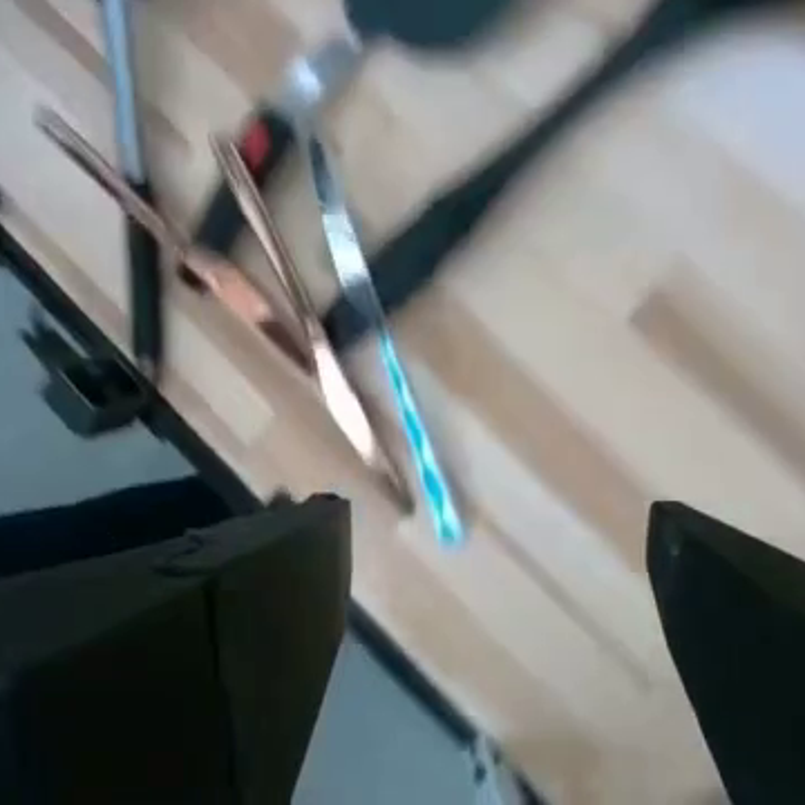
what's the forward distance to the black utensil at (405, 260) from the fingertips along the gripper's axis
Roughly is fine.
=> 27 cm
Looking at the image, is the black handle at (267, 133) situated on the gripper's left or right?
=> left
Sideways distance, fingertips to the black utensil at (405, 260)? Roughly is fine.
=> left by 3 cm
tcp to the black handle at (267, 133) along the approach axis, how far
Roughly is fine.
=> 31 cm
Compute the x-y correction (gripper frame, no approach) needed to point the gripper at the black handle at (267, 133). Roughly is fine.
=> left by 10 cm, up by 5 cm
